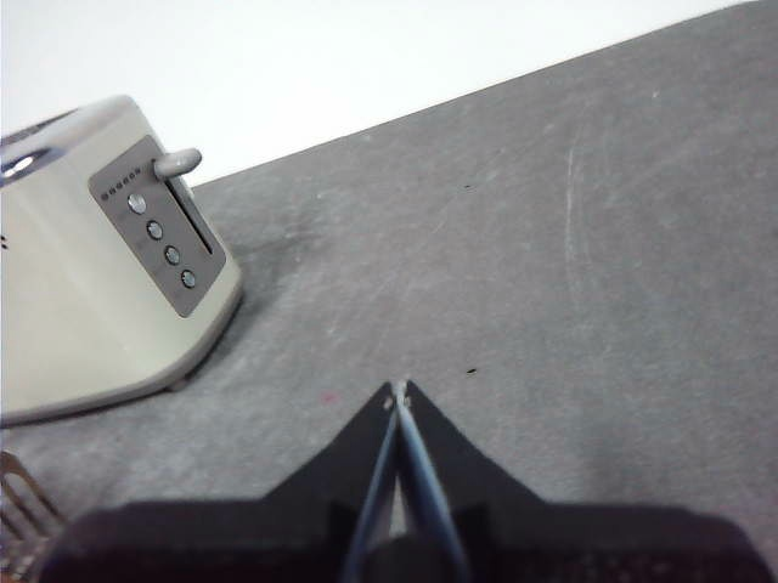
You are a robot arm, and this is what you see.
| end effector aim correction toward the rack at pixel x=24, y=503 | Left 24 centimeters, then down 18 centimeters. |
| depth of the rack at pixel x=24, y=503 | 34 centimeters. |
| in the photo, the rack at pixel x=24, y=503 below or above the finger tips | Below. |
